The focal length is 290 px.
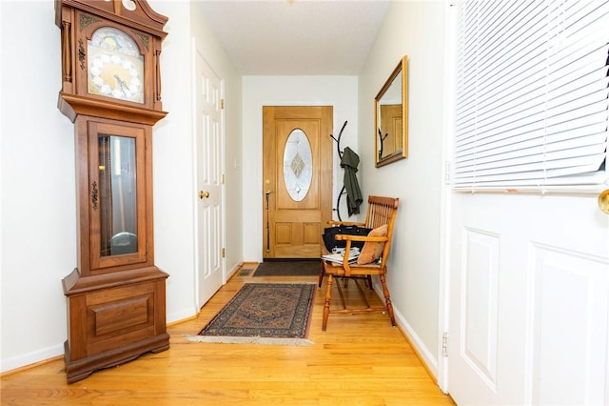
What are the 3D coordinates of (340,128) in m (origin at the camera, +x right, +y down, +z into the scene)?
(0.49, -1.02, 3.93)

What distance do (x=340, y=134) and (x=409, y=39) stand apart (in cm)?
194

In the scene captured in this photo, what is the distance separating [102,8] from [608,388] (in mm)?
2389

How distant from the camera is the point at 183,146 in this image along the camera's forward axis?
6.89ft

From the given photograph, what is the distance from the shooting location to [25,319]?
154cm

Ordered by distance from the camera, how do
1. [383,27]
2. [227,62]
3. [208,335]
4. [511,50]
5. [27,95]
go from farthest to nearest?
[227,62]
[383,27]
[208,335]
[27,95]
[511,50]

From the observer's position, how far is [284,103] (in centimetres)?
394

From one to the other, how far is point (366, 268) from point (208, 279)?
139 centimetres

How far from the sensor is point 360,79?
377cm

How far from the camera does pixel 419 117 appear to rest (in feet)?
5.65

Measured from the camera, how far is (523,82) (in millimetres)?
879

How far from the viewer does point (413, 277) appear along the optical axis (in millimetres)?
1805

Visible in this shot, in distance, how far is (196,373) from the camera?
152 cm

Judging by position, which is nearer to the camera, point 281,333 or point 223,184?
point 281,333

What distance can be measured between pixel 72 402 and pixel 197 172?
151 cm

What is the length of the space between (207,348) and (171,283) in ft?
1.90

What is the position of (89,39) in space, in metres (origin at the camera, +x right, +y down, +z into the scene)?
(-1.09, -0.83, 1.47)

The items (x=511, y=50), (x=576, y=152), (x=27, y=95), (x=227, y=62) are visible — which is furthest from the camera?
(x=227, y=62)

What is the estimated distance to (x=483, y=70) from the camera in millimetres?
1089

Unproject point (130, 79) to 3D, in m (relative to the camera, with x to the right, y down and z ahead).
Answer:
(-0.97, -0.69, 1.61)

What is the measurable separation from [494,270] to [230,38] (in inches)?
120

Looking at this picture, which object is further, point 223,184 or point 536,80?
point 223,184

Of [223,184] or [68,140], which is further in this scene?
[223,184]
